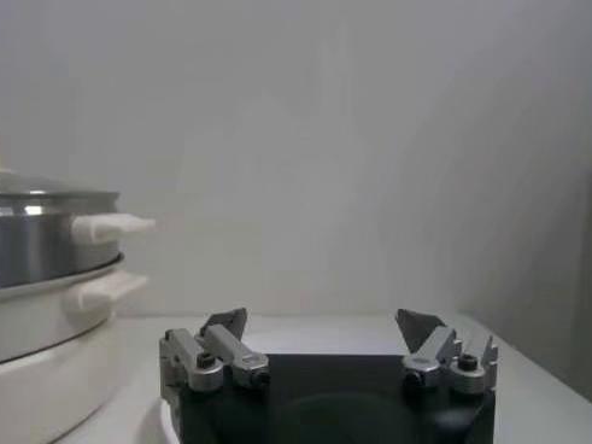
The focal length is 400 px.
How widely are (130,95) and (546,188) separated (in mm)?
765

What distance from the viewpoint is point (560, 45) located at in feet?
2.25

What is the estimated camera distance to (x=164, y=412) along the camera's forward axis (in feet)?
1.21

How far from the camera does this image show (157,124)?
689mm

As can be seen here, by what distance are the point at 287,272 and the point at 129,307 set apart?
0.29 meters

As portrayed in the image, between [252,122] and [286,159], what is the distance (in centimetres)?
8.7

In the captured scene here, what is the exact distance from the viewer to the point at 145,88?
0.68m

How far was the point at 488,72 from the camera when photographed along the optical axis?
2.262ft

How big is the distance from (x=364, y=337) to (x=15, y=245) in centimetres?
47.4

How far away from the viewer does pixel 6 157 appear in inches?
27.32

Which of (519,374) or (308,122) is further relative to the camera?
(308,122)

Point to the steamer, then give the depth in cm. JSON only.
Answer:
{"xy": [6, 249], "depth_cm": 30.1}

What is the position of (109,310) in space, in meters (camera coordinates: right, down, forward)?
(-0.195, 0.093, 0.414)

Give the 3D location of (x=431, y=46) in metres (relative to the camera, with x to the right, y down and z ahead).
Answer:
(0.236, -0.306, 0.682)

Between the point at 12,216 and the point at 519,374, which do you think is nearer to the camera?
the point at 12,216

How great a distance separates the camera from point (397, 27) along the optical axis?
0.68 m

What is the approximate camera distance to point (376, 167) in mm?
703

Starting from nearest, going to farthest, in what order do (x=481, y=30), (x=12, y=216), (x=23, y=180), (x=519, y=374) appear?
(x=12, y=216) → (x=23, y=180) → (x=519, y=374) → (x=481, y=30)
